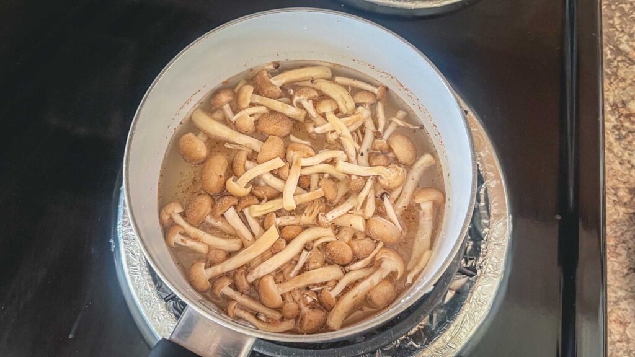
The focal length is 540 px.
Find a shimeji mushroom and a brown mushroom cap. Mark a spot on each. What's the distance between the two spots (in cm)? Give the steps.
Shimeji mushroom: at (423, 230), depth ≈ 30.4 cm
Brown mushroom cap: at (214, 173), depth ≈ 30.4 cm
Difference across the image ≈ 12.1 cm
Depth difference = 30.4 - 30.4 = 0.0 cm
Distance = √(difference across the image² + depth difference²) = √(12.1² + 0.0²) = 12.1 cm
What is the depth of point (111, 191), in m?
0.332
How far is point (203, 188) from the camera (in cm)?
30.8
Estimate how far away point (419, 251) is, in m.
0.300
